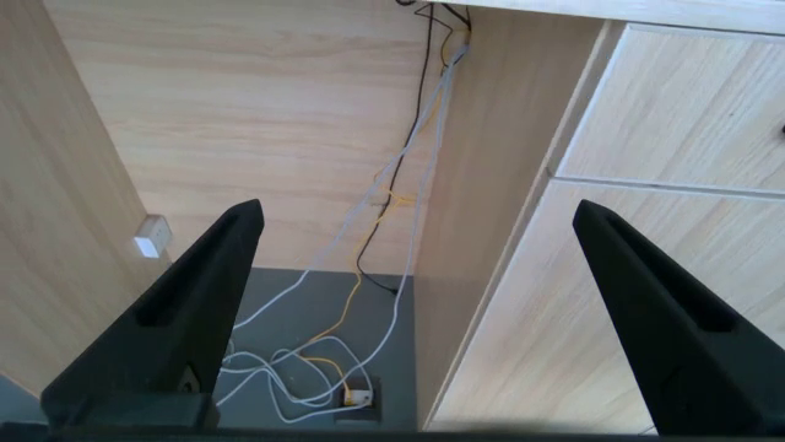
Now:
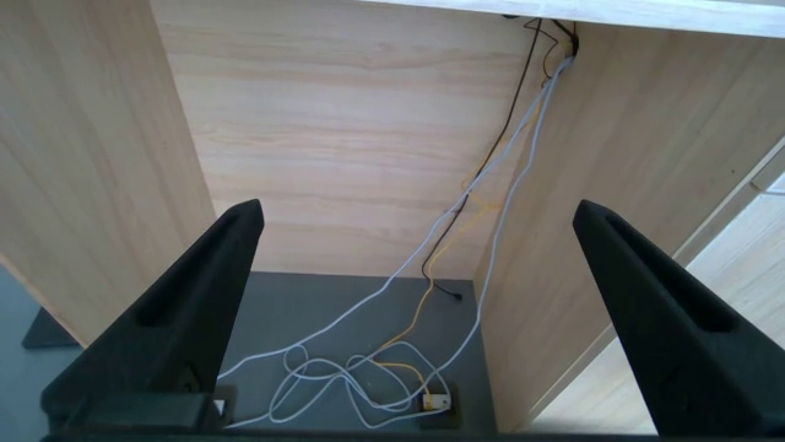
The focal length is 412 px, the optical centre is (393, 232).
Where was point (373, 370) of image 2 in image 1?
[298, 364]
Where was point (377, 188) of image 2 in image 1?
[299, 180]
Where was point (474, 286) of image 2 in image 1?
[413, 282]
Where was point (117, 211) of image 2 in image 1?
out of view
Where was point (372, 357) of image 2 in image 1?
[298, 352]
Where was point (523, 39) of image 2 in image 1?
[419, 27]
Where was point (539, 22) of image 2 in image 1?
[431, 9]
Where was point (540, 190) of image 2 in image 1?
[446, 183]
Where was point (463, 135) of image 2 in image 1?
[376, 127]
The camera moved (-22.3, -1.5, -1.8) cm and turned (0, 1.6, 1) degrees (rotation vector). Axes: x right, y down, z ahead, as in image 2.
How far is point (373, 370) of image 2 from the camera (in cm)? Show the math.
Match in image 1: (298, 364)
Lens distortion: small
With the camera's turn undone = (298, 364) rotated by (0, -1.6, -1) degrees = (288, 367)
Parallax in x = 288 - 373 = -85 px
Pixels from centre = 288 - 393 = -105 px
Depth = (focal length * move right - pixels from centre * move ahead) / parallax = (412 * (-22.3) - (-105) * (-1.8)) / (-85) = (-9187.6 - 189) / (-85) = -9376.6 / (-85) = 110.3 cm
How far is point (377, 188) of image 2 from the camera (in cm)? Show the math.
Match in image 1: (299, 180)
Lens distortion: small
With the camera's turn undone = (299, 180) rotated by (0, -1.6, -1) degrees = (286, 181)
Parallax in x = 286 - 377 = -91 px
Pixels from centre = 286 - 393 = -107 px
Depth = (focal length * move right - pixels from centre * move ahead) / parallax = (412 * (-22.3) - (-107) * (-1.8)) / (-91) = (-9187.6 - 192.6) / (-91) = -9380.2 / (-91) = 103.1 cm
